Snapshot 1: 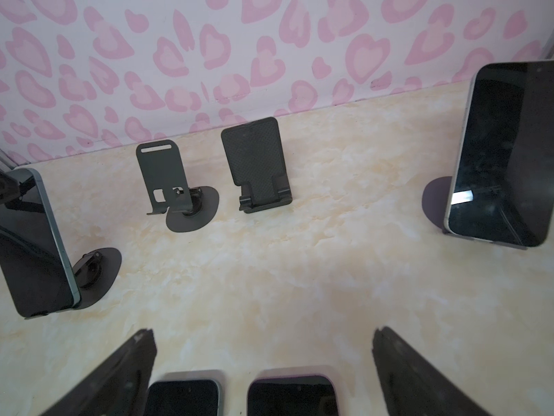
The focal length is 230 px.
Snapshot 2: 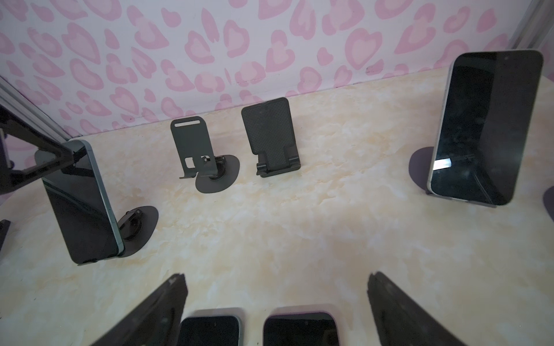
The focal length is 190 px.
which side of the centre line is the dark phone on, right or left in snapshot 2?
right
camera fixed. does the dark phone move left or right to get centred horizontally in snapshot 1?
left
